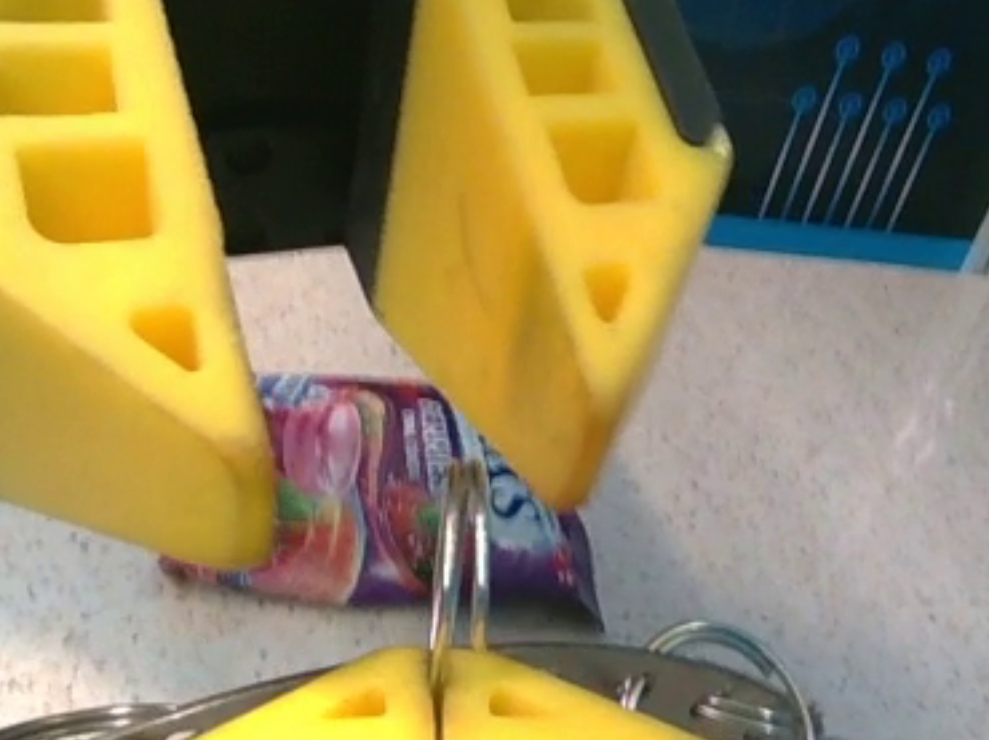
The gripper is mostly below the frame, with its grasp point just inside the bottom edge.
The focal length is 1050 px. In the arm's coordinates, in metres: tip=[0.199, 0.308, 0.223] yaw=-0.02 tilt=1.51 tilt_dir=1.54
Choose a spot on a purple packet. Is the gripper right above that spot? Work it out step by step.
Purple packet: at (370, 527)
Going straight down, the gripper lands: below the picture
Gap right in the picture ≈ 0.011 m
Gap up in the picture ≈ 0.237 m
Picture right, in the arm's axes = (cos(yaw), sin(yaw)) = (cos(-0.02), sin(-0.02)) = (1.000, -0.020)
Picture up, in the arm's axes = (-sin(yaw), cos(yaw)) = (0.020, 1.000)
Move = gap right × picture right + gap up × picture up = 0.011 × (1.000, -0.020) + 0.237 × (0.020, 1.000) = (0.016, 0.237) m
Goal = tip + move = (0.199, 0.308) + (0.016, 0.237) = (0.215, 0.545) m
Distance to move = √(0.016² + 0.237²) = 0.238 m
Lined up (within 0.02 m)? 0.238 ≥ 0.02, so no
